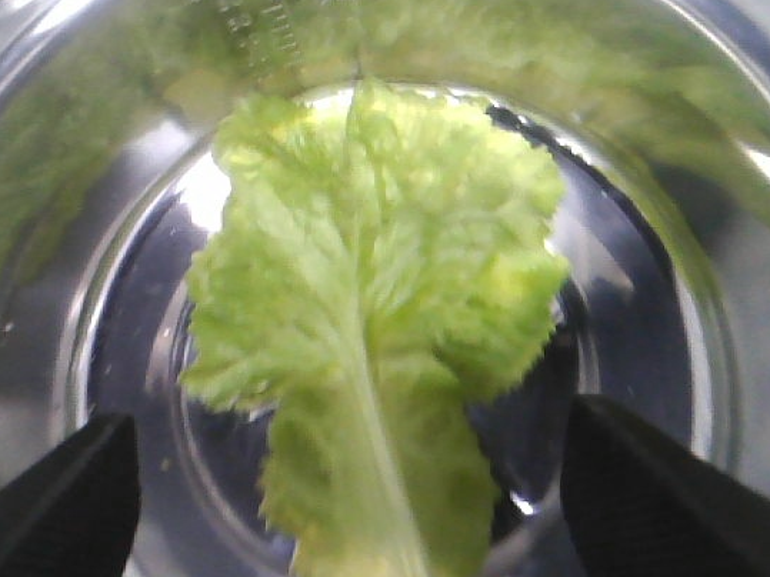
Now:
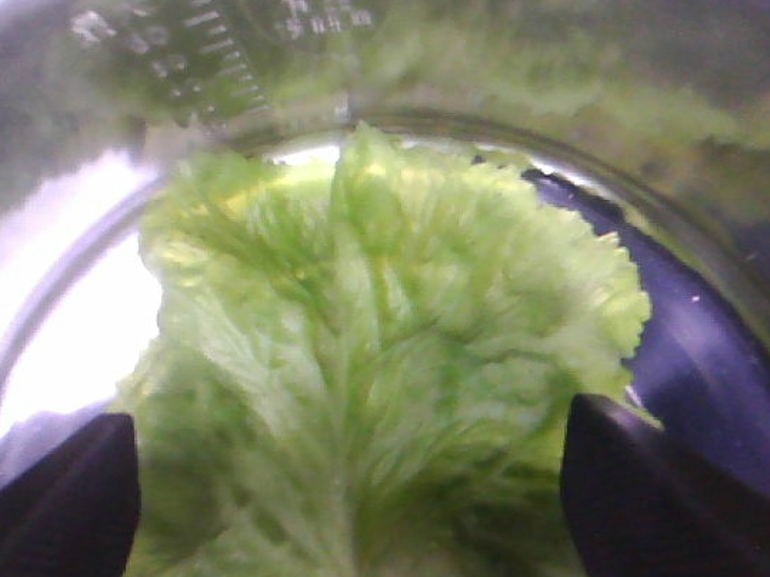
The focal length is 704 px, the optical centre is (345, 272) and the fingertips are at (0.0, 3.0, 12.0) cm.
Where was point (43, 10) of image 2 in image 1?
out of view
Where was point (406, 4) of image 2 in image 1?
out of view
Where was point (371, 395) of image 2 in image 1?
[374, 250]
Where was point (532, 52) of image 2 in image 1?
[496, 25]
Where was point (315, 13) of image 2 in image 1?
out of view
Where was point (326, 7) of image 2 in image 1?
out of view
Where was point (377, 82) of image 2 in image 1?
[379, 44]
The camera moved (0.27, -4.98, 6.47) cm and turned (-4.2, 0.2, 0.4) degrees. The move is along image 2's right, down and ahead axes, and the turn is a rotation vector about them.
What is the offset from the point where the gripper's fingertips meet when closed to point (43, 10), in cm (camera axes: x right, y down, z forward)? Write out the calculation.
In image 1: out of view, so can't triangulate
Depth ≈ 12.9 cm
Right of the camera = (x - centre x) * depth / focal length = (43 - 345) * 12.9 / 704 = -5.5 cm
Down from the camera = (y - centre y) * depth / focal length = (10 - 272) * 12.9 / 704 = -4.8 cm
Offset = (right, down, depth) - fingertips = (-5.5, -4.8, 12.9) - (0.0, 3.0, 12.0) = (-5.5, -7.8, 0.9) cm
Is that point where the fingertips would close? no
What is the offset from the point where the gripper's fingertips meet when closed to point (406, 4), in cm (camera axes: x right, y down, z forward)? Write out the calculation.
In image 1: out of view, so can't triangulate
Depth ≈ 14.0 cm
Right of the camera = (x - centre x) * depth / focal length = (406 - 345) * 14.0 / 704 = 1.2 cm
Down from the camera = (y - centre y) * depth / focal length = (4 - 272) * 14.0 / 704 = -5.3 cm
Offset = (right, down, depth) - fingertips = (1.2, -5.3, 14.0) - (0.0, 3.0, 12.0) = (1.2, -8.3, 2.0) cm
Is that point where the fingertips would close? no
